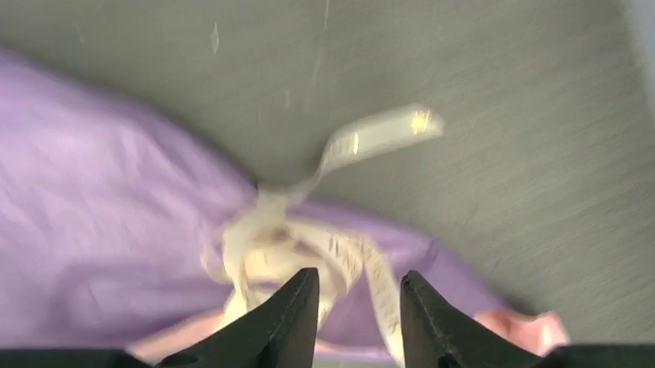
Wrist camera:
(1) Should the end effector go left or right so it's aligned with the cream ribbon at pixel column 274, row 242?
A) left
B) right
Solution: A
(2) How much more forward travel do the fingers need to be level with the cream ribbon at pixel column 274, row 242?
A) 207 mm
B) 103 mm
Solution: B
